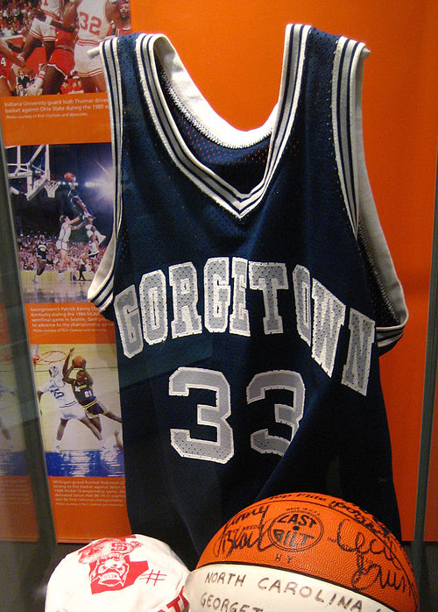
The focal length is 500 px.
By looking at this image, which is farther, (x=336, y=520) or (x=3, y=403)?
(x=3, y=403)

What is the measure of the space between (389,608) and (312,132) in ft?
1.93

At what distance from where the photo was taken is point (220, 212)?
768mm

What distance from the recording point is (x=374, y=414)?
2.38 feet

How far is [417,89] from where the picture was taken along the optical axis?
2.76ft

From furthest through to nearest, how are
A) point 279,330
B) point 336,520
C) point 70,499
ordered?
1. point 70,499
2. point 279,330
3. point 336,520

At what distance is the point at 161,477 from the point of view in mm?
893

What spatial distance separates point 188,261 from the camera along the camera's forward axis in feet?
2.63

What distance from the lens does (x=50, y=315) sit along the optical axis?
1019 millimetres

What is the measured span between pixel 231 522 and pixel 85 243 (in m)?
0.59

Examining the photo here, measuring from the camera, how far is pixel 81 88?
0.90 metres

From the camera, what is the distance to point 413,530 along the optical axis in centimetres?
105

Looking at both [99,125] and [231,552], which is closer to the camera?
[231,552]

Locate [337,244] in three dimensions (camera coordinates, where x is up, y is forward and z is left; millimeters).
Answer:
(85, 688, -164)

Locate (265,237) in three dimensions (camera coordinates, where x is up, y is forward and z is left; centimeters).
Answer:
(10, 73, -7)

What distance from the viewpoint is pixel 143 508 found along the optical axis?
0.90 m

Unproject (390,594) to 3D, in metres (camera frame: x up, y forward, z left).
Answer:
(-0.33, 0.57, -0.20)

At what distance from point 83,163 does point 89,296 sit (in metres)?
0.27

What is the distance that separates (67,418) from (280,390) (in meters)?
0.52

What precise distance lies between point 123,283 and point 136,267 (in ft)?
0.12

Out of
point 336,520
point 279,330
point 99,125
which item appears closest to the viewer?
point 336,520

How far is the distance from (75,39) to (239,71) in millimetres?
298

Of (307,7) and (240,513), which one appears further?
(307,7)
